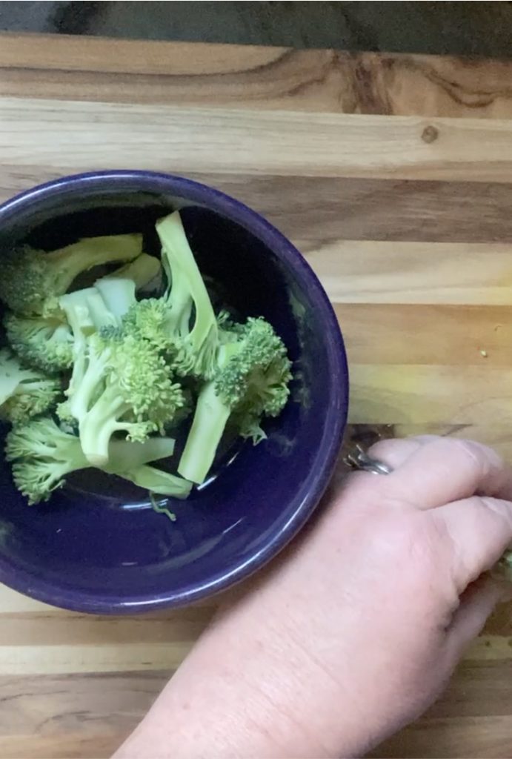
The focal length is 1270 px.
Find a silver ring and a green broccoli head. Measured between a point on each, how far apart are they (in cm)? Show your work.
Silver ring: pixel (365, 462), depth ~ 43.8 cm
Green broccoli head: pixel (238, 392), depth ~ 43.0 cm
Difference across the image ~ 5.0 cm
Depth difference = 43.8 - 43.0 = 0.8 cm
Distance = sqrt(difference across the image**2 + depth difference**2) = sqrt(5.0**2 + 0.8**2) = 5.1 cm
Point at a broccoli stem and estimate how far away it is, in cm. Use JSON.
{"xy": [187, 286], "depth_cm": 43.0}
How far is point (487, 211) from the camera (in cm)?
47.0
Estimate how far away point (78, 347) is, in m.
0.428
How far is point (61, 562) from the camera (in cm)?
42.8
